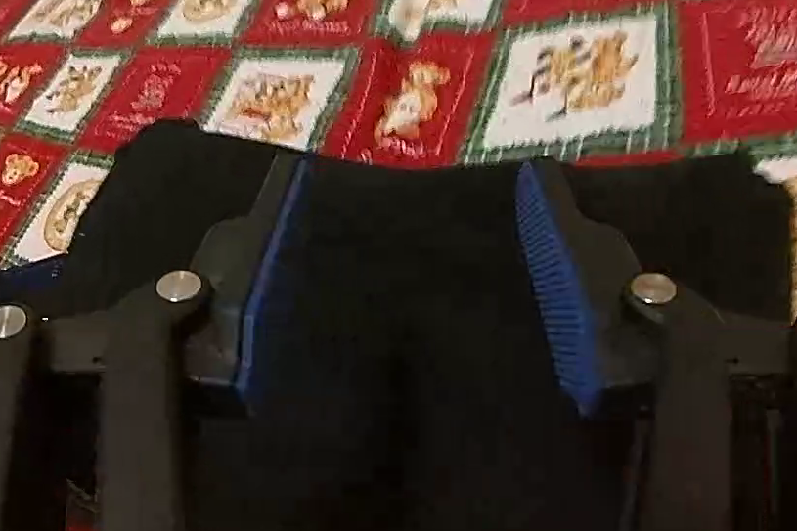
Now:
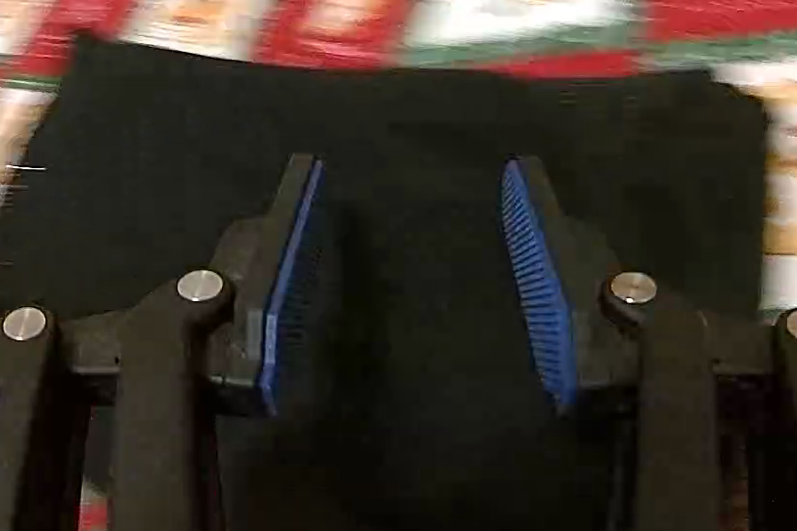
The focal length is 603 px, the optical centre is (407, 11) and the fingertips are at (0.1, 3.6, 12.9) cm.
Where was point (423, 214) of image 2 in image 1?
[464, 274]
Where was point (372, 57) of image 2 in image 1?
[439, 156]
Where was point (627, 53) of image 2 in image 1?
[664, 152]
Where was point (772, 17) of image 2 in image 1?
[792, 117]
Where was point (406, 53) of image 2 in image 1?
[471, 153]
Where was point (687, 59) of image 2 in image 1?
[716, 152]
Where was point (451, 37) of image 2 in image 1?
[511, 139]
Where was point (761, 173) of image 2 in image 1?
[782, 252]
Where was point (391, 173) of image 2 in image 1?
[436, 241]
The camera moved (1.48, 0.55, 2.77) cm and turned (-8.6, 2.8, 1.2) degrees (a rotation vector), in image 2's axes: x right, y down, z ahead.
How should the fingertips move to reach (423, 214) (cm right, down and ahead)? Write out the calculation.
Same point in image 1: (464, 274)
Lens distortion: too large to triangulate
Depth: about 17.5 cm
Right of the camera: about 0.5 cm
Down from the camera: about 6.1 cm
From the fingertips = (right, down, depth) - fingertips = (0.5, 6.1, 17.5) - (0.1, 3.6, 12.9) = (0.4, 2.5, 4.6) cm
Between the fingers? no
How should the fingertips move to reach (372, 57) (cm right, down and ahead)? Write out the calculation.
Same point in image 1: (439, 156)
Lens distortion: small
Corrected for the turn = (439, 156) rotated by (8.6, -2.8, -1.2) degrees = (411, 62)
Shift in x = 411 - 372 = 39 px
Pixels from centre = 411 - 407 = 4 px
Depth = (focal length * move right - pixels from centre * move ahead) / shift = (603 * 1.48 - 4 * 2.77) / 39 = (892.44 - 11.08) / 39 = 881.36 / 39 = 22.6 cm
Right of the camera = (x - centre x) * depth / focal length = (372 - 407) * 22.6 / 603 = -1.3 cm
Down from the camera = (y - centre y) * depth / focal length = (57 - 11) * 22.6 / 603 = 1.7 cm
From the fingertips = (right, down, depth) - fingertips = (-1.3, 1.7, 22.6) - (0.1, 3.6, 12.9) = (-1.4, -1.9, 9.7) cm
Between the fingers? no
